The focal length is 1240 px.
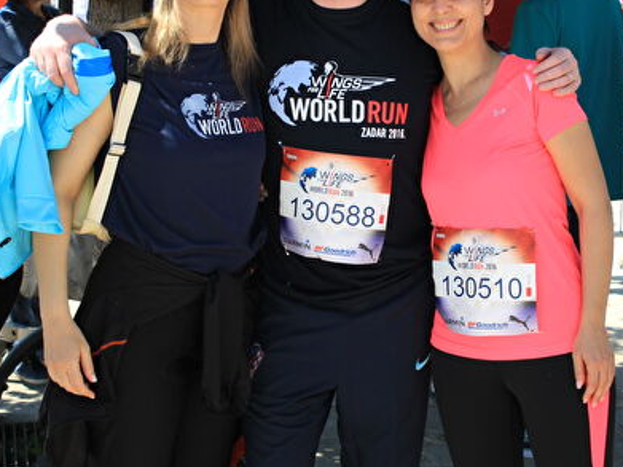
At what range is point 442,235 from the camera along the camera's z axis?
3.20 m

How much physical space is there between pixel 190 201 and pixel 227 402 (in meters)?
0.53

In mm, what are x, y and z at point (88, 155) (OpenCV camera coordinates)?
(-556, -196, 3144)

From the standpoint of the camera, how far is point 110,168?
3.13m

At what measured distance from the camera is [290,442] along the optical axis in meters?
3.28

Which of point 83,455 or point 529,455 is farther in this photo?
point 529,455

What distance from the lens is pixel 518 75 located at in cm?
315

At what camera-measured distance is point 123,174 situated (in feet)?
10.4

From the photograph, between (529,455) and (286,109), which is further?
(529,455)

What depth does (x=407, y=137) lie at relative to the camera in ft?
10.5

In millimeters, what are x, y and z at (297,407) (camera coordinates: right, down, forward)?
(-37, 457, 3289)

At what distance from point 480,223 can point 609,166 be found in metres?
1.76

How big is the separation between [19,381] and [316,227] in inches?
138

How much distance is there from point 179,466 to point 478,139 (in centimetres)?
117

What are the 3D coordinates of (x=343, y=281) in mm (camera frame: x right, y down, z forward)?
(83, 124, 3214)

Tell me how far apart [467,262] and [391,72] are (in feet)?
1.75

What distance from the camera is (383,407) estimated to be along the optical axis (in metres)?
3.27

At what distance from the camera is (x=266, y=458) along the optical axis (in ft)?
10.8

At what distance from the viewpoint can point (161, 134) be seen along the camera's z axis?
3137 millimetres

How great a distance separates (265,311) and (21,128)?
0.79 m
